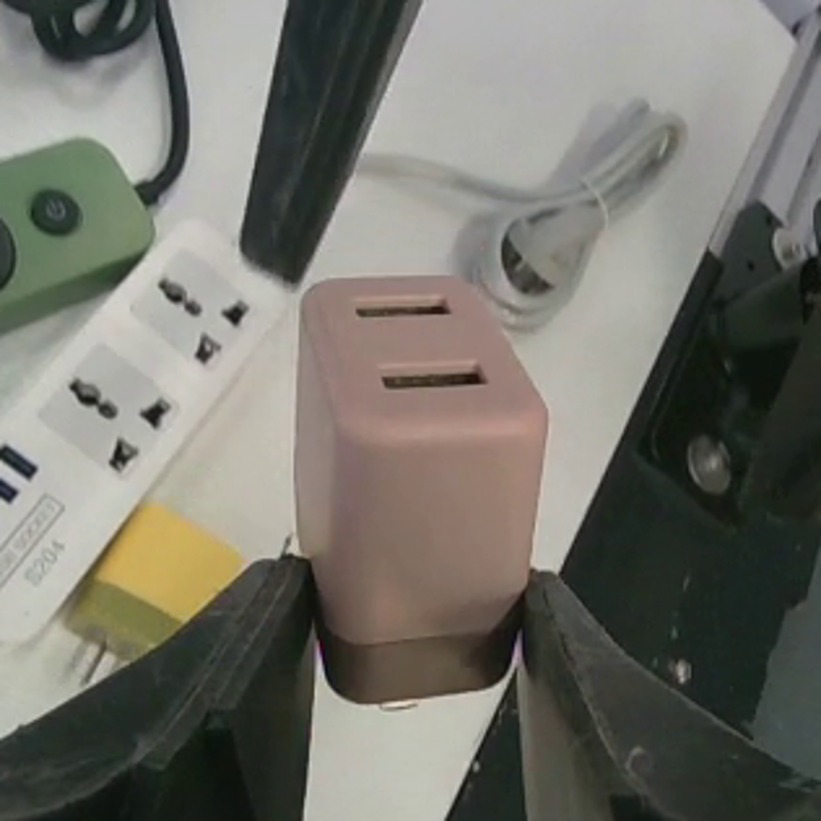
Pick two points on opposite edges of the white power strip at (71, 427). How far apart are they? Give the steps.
Physical size ≈ 4.8 cm
Edge pixels: (26, 393), (150, 487)
Apparent size = √((150 − 26)² + (487 − 393)²) = 156 px
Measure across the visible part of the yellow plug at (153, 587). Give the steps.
Physical size ≈ 4.7 cm
Edge pixels: (111, 647), (197, 527)
Apparent size = √((197 − 111)² + (647 − 527)²) = 148 px
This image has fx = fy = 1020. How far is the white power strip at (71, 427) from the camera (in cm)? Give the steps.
Depth = focal length × physical size ÷ apparent size = 1020 × 4.8 ÷ 156 = 31.4 cm
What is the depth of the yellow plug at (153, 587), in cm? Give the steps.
Depth = focal length × physical size ÷ apparent size = 1020 × 4.7 ÷ 148 = 32.4 cm
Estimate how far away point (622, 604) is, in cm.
46.2
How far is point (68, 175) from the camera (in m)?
0.343
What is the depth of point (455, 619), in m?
0.130
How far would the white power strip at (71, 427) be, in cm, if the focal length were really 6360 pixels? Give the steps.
Depth = focal length × physical size ÷ apparent size = 6360 × 4.8 ÷ 156 = 195.7 cm
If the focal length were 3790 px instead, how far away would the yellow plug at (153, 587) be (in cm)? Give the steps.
Depth = focal length × physical size ÷ apparent size = 3790 × 4.7 ÷ 148 = 120.4 cm
